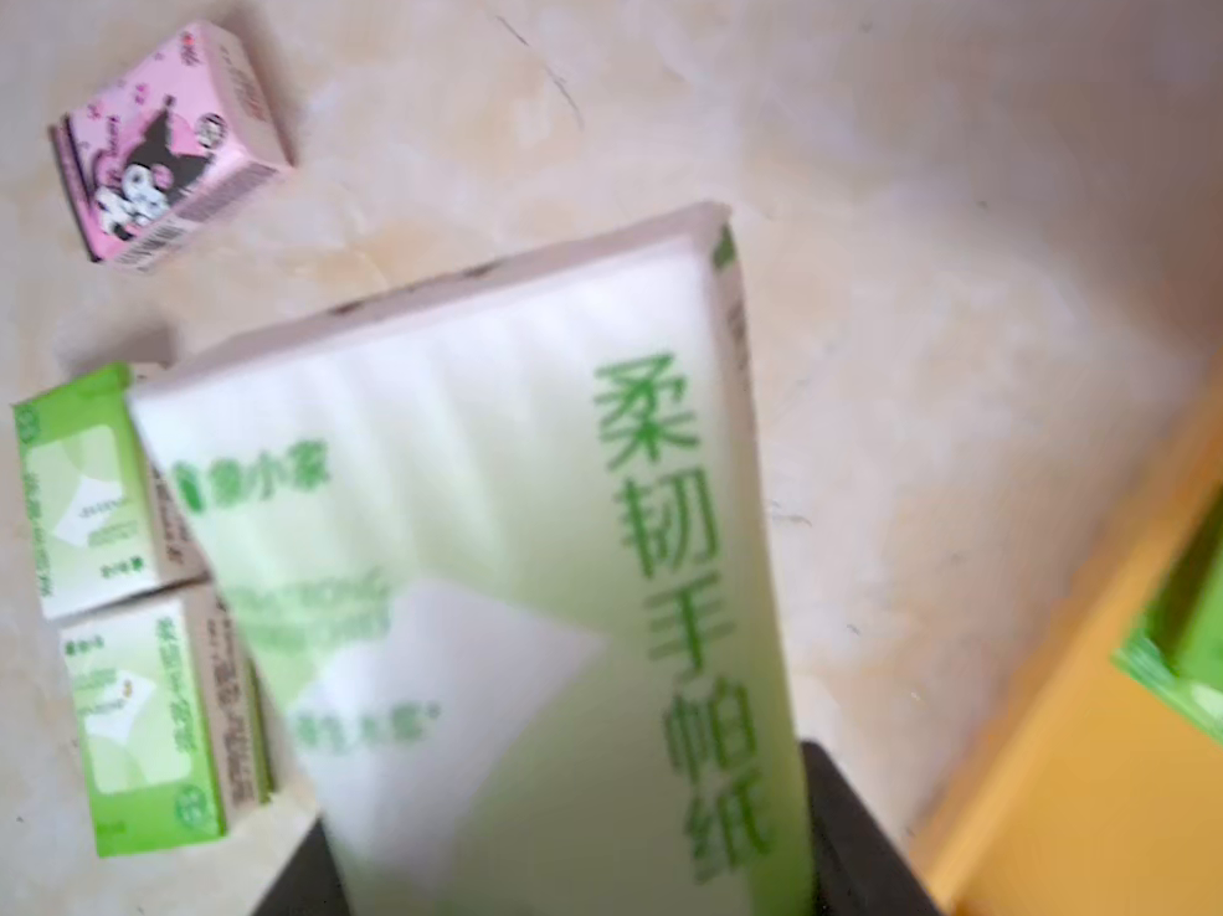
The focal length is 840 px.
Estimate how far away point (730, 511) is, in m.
0.063
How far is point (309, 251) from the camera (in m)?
0.301
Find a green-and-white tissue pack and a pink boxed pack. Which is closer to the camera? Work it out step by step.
Green-and-white tissue pack: at (462, 466), depth ≈ 6.1 cm
Pink boxed pack: at (171, 145), depth ≈ 28.7 cm
Depths: 6.1 < 28.7
Closer: green-and-white tissue pack
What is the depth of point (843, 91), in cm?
25.0
